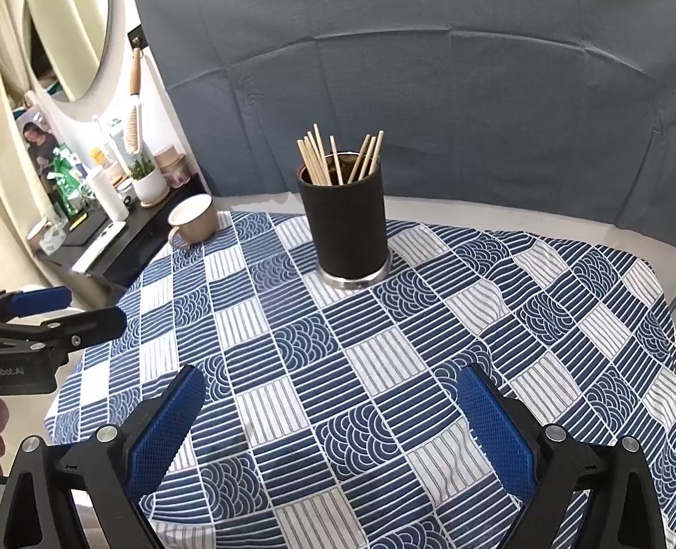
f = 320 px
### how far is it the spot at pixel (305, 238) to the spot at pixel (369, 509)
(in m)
roughly 0.43 metres

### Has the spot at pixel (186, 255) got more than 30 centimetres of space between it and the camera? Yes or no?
Yes

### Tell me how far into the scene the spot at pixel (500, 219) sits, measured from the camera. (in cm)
Around 50 centimetres.

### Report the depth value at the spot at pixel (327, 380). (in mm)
354 millimetres.

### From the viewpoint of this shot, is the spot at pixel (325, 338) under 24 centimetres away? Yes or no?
No

